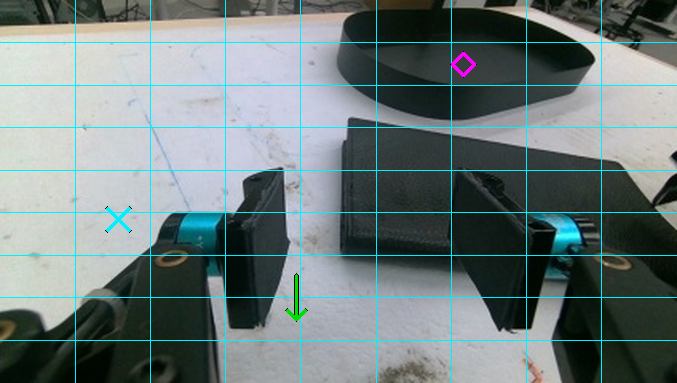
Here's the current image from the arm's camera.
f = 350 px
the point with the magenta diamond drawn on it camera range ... 36.3 cm
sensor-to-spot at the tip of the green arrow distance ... 14.0 cm
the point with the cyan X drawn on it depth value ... 16.0 cm
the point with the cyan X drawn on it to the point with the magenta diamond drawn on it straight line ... 34.3 cm
